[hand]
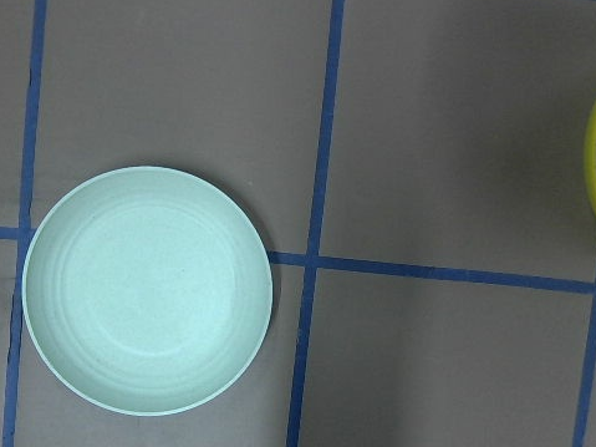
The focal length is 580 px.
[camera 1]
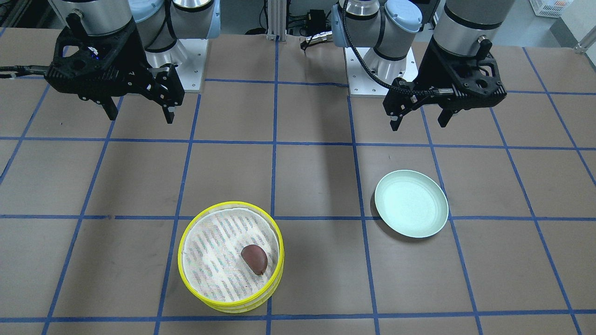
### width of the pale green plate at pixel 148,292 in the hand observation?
The pale green plate at pixel 148,292 in the hand observation is roughly 0.201m across.

